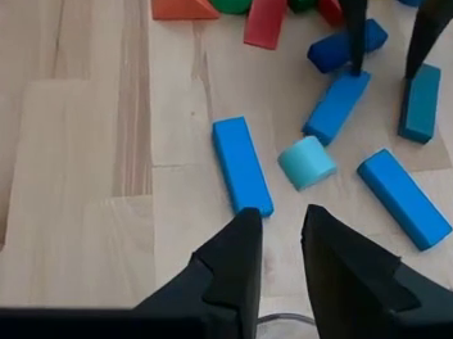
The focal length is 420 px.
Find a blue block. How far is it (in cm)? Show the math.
Location: (411, 207)
Opposite edges: (369, 157), (438, 242)
Span in the image = √((438 − 369)² + (242 − 157)²) = 109 px
Real span ≈ 7.5 cm
Distance = focal length × real span / span in the image = 420 × 7.5 / 109 = 28.9 cm
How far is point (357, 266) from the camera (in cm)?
7.3
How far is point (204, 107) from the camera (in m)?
0.330
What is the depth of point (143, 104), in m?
0.324
